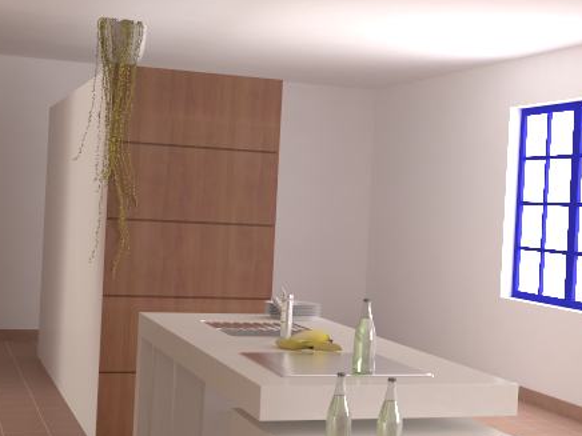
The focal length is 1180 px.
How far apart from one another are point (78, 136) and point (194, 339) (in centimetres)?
352

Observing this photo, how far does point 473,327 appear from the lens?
9240 mm

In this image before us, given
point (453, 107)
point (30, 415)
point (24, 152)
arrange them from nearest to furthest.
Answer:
1. point (30, 415)
2. point (453, 107)
3. point (24, 152)

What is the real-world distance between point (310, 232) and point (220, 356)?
753 cm

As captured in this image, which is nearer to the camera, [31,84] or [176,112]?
[176,112]

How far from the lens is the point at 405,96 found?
1089 centimetres

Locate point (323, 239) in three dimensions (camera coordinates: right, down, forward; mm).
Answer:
(322, 208, 11556)

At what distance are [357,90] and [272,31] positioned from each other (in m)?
3.54

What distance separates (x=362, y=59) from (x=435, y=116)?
114 cm

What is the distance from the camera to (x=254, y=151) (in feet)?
21.3

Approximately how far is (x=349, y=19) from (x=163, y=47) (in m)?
2.42

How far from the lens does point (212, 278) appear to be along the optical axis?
643cm

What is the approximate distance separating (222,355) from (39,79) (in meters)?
7.23

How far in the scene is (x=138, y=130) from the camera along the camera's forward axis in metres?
6.31

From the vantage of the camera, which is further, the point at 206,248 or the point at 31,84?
the point at 31,84

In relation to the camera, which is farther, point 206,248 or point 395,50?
point 395,50

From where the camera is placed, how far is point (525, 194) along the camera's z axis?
8839 millimetres

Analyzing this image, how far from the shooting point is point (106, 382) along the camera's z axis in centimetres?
629

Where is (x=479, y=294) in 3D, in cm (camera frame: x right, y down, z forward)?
(147, 60, 915)

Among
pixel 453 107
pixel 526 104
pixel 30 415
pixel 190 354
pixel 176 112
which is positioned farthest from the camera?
pixel 453 107

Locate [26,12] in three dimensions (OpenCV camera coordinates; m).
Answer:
(-1.73, -1.36, 8.08)

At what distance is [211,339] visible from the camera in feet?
14.8

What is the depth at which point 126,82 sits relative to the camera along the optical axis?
20.6ft
